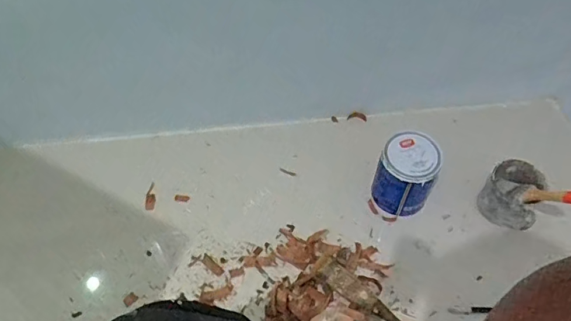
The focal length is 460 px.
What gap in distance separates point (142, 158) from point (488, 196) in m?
0.674

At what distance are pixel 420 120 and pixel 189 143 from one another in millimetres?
513

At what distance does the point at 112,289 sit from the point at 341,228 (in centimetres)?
42.4

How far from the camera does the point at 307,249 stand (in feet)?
2.711

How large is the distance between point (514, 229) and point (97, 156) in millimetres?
804

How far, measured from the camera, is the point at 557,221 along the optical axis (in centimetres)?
85.0

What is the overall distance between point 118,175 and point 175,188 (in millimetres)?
113

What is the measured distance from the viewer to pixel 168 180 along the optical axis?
0.909 metres

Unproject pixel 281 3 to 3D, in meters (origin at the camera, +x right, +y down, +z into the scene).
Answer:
(-0.008, -0.305, 0.883)

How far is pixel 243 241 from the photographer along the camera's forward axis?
84.2 cm

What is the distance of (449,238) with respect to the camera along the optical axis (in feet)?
2.810

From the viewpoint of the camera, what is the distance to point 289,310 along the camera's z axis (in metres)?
0.765

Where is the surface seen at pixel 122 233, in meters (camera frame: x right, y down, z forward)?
(-0.304, 0.135, 0.847)

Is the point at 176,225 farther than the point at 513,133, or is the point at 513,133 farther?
the point at 513,133

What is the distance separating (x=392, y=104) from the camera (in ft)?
3.484

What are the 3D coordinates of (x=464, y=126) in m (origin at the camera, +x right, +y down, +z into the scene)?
(0.419, -0.079, 1.067)

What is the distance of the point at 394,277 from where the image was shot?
805mm

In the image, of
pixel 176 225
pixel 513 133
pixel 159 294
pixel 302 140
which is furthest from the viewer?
pixel 513 133

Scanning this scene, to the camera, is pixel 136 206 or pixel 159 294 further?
pixel 136 206

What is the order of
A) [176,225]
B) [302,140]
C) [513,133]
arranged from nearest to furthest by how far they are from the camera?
[176,225], [302,140], [513,133]

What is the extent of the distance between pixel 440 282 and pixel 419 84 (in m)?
0.399

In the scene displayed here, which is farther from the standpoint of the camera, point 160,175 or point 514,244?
point 160,175

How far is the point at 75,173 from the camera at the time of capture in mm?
889
